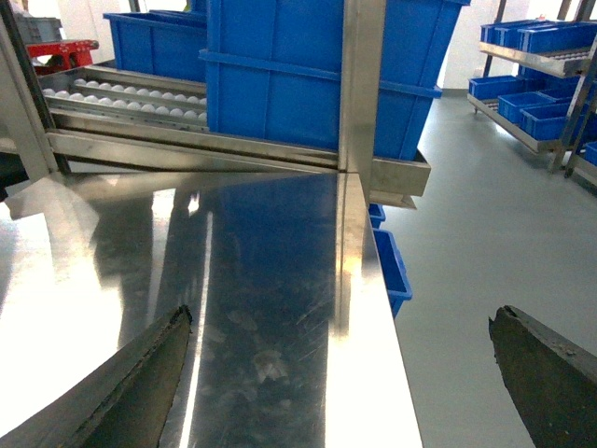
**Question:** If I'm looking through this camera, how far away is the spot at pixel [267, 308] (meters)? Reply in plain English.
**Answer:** Somewhere near 0.400 m.

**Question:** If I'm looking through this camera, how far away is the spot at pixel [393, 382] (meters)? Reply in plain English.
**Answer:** Somewhere near 0.317 m.

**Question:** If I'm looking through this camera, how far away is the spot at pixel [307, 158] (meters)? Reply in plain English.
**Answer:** Somewhere near 0.769 m.

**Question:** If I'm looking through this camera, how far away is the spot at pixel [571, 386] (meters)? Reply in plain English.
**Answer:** Somewhere near 0.071 m.

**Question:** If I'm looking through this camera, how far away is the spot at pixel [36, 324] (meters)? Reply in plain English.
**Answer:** Somewhere near 0.378 m.

